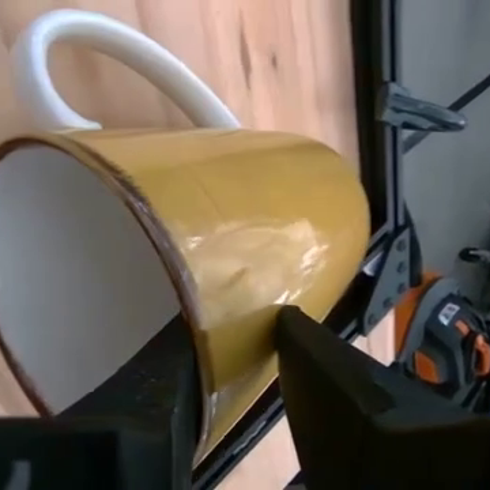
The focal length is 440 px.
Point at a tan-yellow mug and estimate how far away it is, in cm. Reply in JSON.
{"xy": [98, 213], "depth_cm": 13.7}
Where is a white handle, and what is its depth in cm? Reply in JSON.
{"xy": [76, 26], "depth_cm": 14.1}
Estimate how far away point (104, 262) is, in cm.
14.3
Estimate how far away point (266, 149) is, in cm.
12.0
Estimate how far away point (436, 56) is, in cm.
210.1
